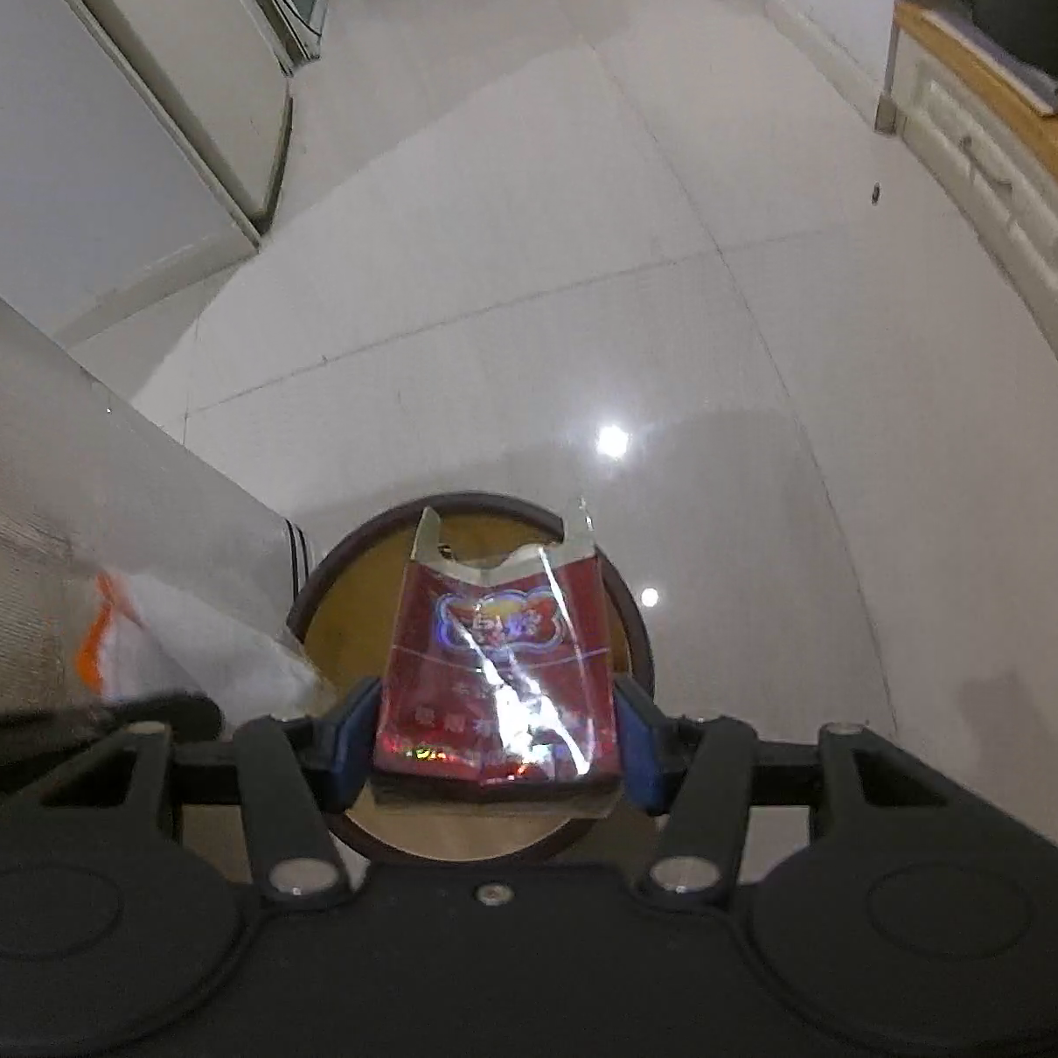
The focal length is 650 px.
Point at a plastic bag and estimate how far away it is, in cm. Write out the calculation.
Position in the image: (497, 677)
Edges: (390, 653), (610, 658)
Apparent span = √((610 - 390)² + (658 - 653)²) = 220 px
True span ≈ 4.5 cm
Distance from the camera = focal length × true span / apparent span = 650 × 4.5 / 220 = 13.3 cm
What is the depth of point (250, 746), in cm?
8.7
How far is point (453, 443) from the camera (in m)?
0.744
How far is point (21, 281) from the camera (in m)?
0.861
